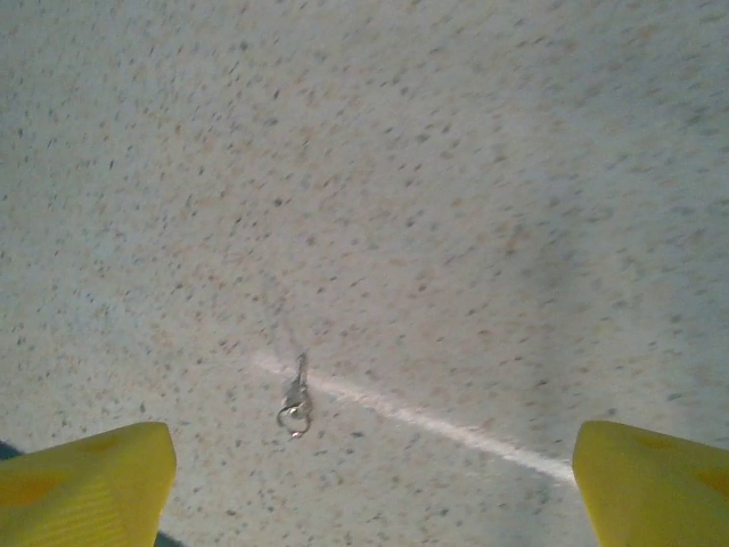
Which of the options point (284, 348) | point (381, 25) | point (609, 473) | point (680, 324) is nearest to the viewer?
point (609, 473)

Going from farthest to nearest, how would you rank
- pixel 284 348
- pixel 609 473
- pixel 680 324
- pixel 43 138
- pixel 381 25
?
pixel 43 138 → pixel 284 348 → pixel 381 25 → pixel 680 324 → pixel 609 473

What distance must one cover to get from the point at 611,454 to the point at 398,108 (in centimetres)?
14.8

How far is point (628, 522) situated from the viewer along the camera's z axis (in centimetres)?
7.7

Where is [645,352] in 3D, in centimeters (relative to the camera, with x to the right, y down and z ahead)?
(10.0, 2.7, 15.9)

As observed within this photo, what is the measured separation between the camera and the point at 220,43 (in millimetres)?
209

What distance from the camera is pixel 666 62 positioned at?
15.1 cm

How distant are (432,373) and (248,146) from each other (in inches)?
5.20

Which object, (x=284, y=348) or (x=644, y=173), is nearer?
(x=644, y=173)

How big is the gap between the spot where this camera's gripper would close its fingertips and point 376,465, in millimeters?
114

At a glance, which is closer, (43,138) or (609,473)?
(609,473)

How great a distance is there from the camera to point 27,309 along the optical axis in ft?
0.87

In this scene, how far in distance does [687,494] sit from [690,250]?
11.9 centimetres

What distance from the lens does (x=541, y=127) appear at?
0.543ft

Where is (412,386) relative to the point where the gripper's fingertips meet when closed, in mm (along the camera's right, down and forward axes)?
(18, 11, 95)

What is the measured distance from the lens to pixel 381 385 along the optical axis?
0.19 metres

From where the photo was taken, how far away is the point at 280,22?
19.8 cm

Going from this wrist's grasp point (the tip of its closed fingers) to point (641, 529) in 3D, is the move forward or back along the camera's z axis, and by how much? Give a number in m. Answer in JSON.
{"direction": "back", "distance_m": 0.020}

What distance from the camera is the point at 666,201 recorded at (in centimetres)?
15.4

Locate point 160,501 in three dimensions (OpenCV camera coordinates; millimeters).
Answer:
(-42, 46, 90)

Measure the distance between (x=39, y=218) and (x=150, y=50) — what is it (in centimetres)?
11.9

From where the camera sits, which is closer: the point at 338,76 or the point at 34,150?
the point at 338,76

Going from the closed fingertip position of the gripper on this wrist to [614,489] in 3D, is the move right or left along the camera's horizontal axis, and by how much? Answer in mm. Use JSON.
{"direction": "right", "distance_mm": 44}

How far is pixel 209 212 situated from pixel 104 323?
0.09m

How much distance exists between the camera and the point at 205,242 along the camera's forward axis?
21.9 cm

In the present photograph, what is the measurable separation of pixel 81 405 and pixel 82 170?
0.13 metres

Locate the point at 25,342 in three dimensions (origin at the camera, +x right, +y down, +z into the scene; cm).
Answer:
(-20.6, 3.9, 26.7)
